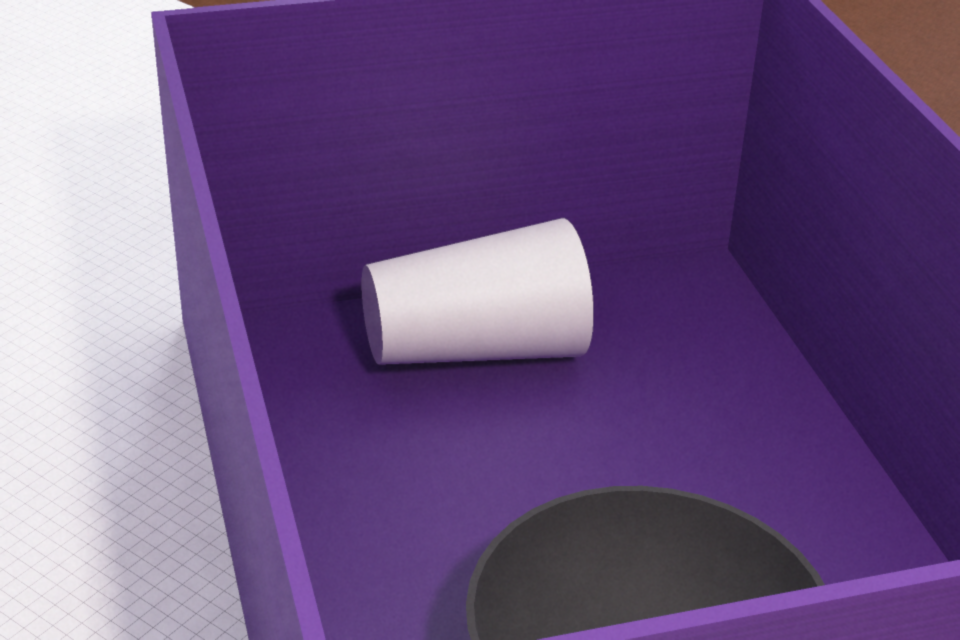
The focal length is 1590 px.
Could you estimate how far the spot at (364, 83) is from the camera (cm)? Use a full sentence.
The spot at (364, 83) is at a depth of 74.9 cm.

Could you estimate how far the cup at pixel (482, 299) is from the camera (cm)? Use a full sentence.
The cup at pixel (482, 299) is at a depth of 73.6 cm.

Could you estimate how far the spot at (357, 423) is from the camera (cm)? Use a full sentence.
The spot at (357, 423) is at a depth of 74.1 cm.

